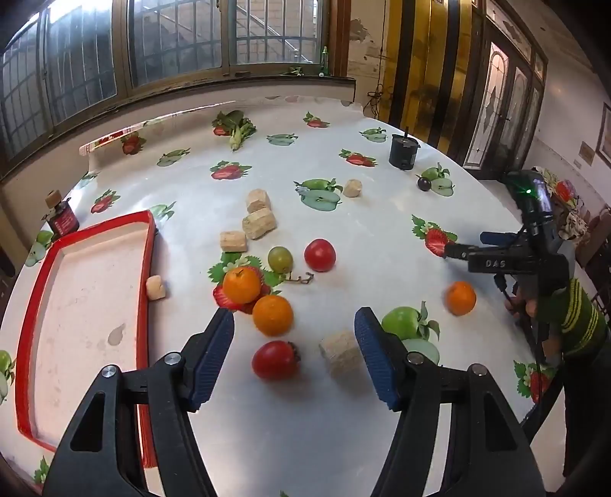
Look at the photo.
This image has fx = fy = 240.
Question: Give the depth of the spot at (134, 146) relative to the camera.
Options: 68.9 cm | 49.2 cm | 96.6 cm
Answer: 49.2 cm

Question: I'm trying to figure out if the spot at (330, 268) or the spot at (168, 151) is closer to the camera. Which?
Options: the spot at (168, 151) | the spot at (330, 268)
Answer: the spot at (330, 268)

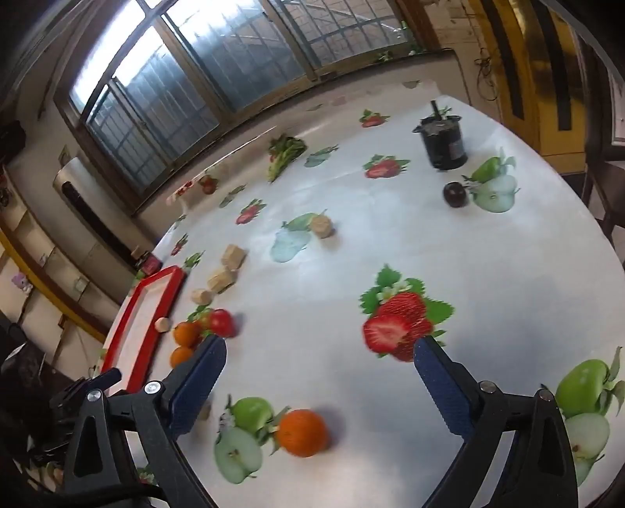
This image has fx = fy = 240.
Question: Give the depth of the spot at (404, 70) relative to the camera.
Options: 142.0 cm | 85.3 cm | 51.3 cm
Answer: 85.3 cm

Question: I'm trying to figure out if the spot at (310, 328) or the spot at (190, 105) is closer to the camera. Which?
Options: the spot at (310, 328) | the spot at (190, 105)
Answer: the spot at (310, 328)

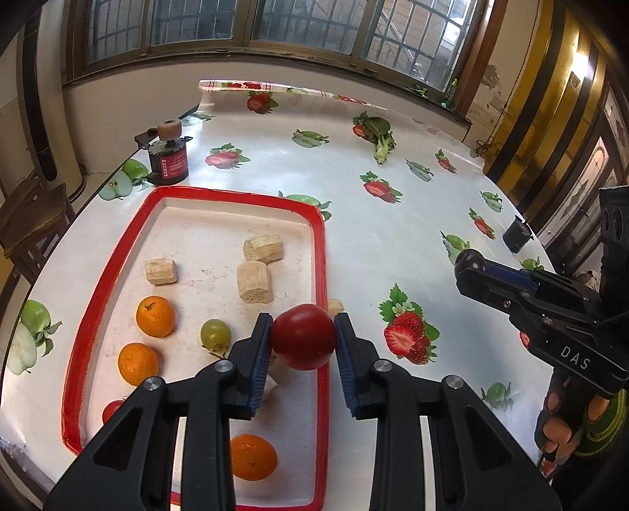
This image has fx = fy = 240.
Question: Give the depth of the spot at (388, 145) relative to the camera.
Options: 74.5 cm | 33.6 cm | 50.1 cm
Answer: 50.1 cm

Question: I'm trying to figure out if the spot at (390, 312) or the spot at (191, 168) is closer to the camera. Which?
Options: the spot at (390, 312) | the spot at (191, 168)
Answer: the spot at (390, 312)

